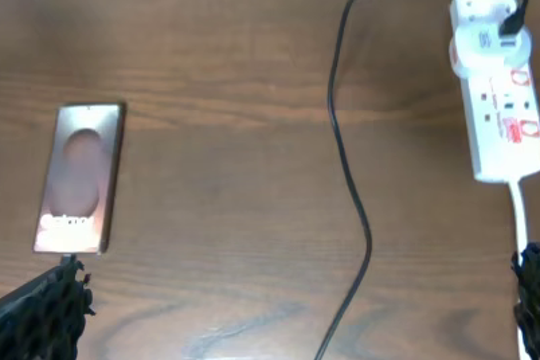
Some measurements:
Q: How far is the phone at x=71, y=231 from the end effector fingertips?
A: 16.4 inches
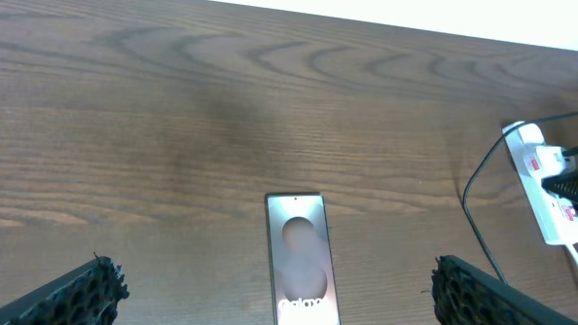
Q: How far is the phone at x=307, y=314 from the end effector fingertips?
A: 11.8 inches
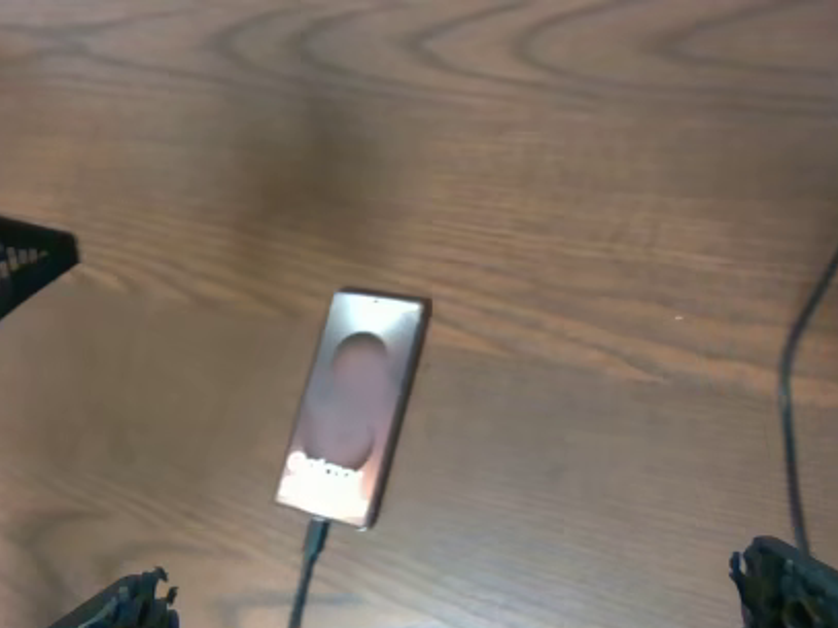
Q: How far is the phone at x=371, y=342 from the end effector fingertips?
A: 15.3 inches
